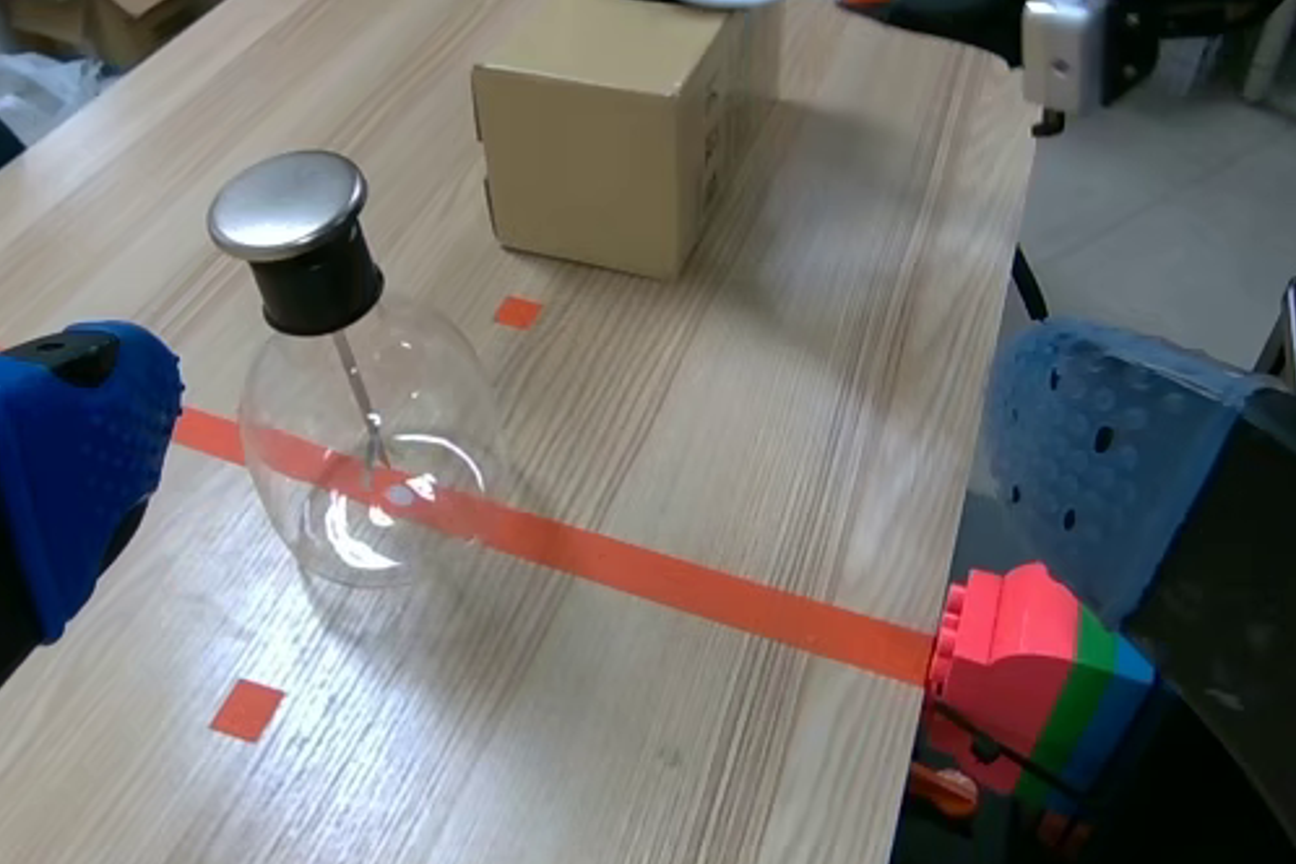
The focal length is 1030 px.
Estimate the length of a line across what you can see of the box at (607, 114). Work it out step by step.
True span: about 13.5 cm
Opposite edges: (530, 250), (670, 4)
Apparent span = sqrt((670 - 530)^2 + (250 - 4)^2) = 283 px
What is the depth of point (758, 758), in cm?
31.9
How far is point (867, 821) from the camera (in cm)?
30.1
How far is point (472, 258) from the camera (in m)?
0.526
